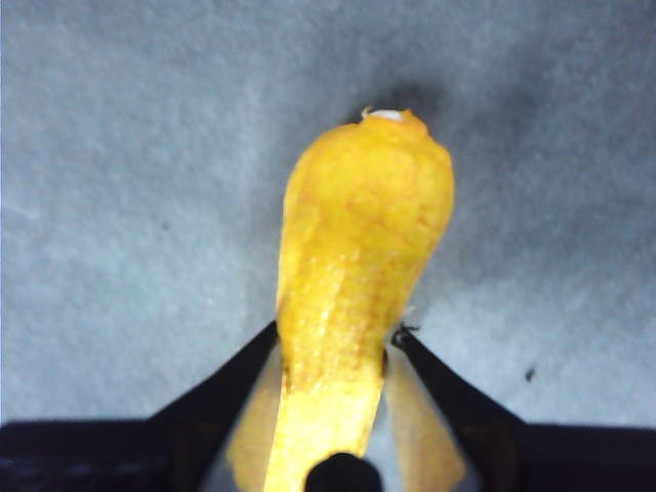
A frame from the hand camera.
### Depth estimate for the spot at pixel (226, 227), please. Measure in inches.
Somewhere near 6.0 in.

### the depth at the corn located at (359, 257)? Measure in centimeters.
Close to 10.7 cm.

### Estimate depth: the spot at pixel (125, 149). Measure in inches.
5.8 in from the camera.

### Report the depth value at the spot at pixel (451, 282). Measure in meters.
Maybe 0.149 m.

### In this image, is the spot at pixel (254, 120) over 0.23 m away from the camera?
No.

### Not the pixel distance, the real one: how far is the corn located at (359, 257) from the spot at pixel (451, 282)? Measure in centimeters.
They're about 5.4 cm apart.

